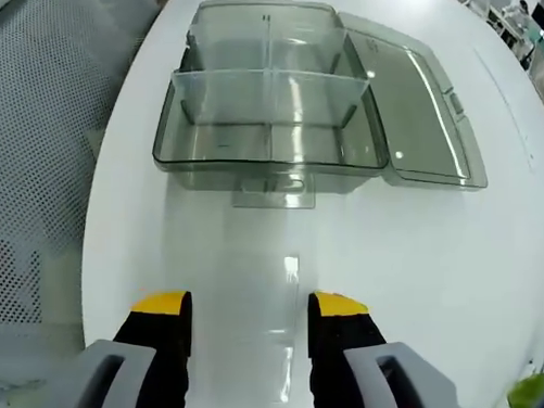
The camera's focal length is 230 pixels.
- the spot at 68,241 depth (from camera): 5 inches
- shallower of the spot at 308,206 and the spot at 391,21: The spot at 308,206
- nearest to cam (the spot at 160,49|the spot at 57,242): The spot at 57,242
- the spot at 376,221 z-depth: 6 inches
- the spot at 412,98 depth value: 6 inches
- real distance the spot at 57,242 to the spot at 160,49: 8 inches
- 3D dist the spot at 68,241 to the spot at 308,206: 7 inches
